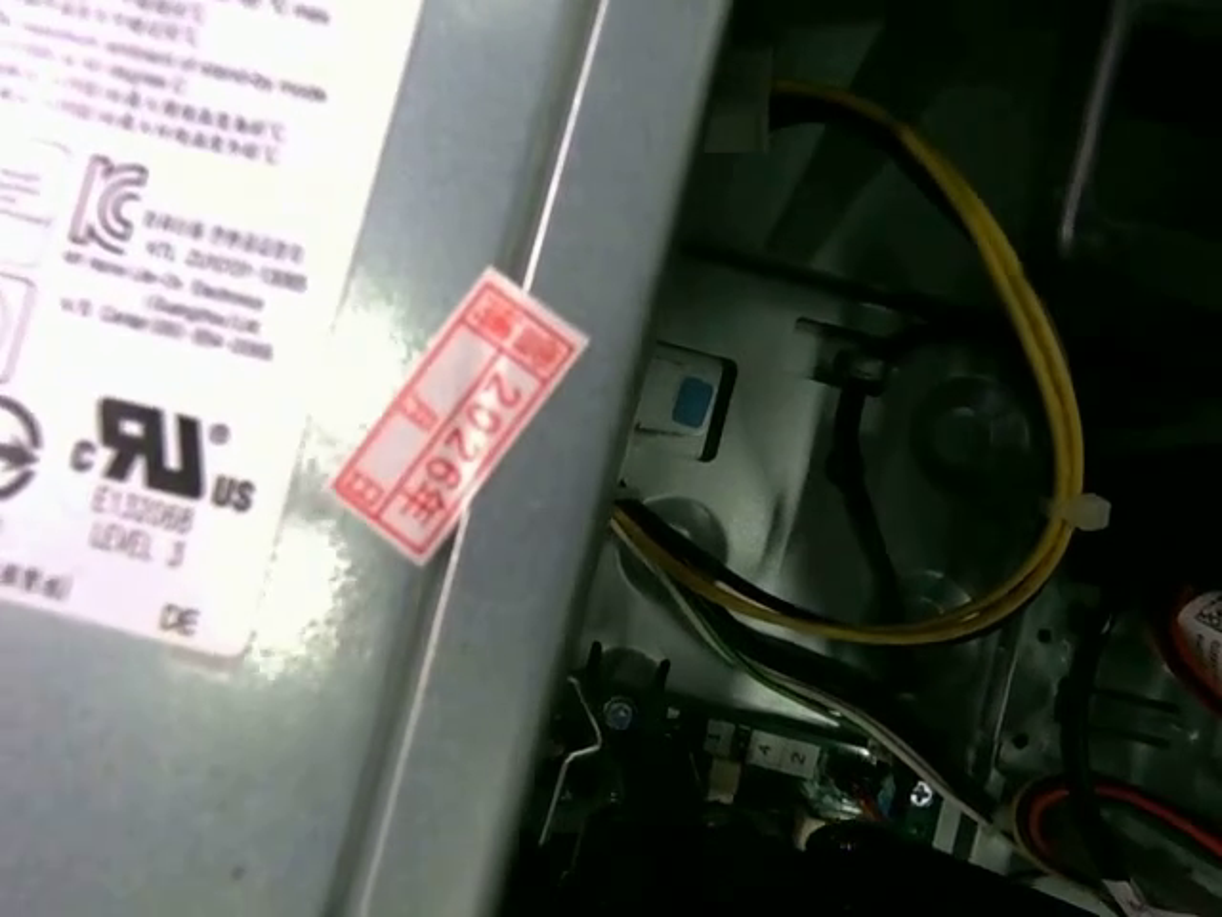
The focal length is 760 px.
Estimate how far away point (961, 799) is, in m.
0.166
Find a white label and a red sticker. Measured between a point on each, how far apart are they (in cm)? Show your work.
White label: at (193, 383), depth ≈ 4.1 cm
Red sticker: at (461, 419), depth ≈ 4.0 cm
Gap in the image plane ≈ 1.5 cm
Depth gap = 4.1 − 4.0 = 0.1 cm
Distance = √(gap in the image plane² + depth gap²) = √(1.5² + 0.1²) = 1.5 cm
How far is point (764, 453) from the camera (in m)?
0.193
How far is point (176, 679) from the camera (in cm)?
4.0
